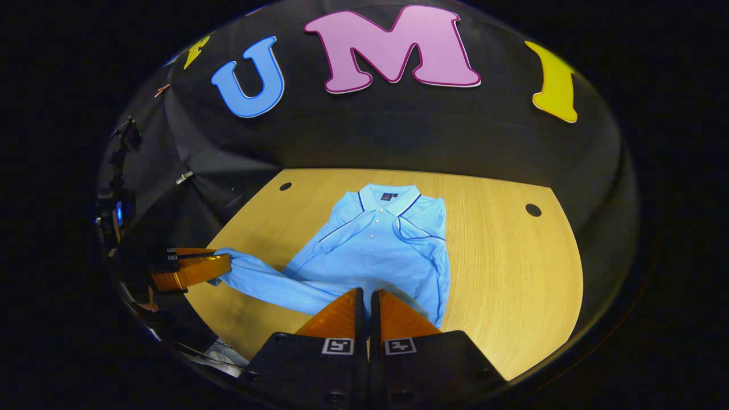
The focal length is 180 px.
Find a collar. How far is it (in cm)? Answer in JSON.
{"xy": [408, 194], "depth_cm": 46.1}
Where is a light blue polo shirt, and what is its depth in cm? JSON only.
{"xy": [376, 251], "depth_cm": 35.7}
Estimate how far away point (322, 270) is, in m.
0.342
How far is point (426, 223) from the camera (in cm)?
38.2
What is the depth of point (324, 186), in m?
0.600
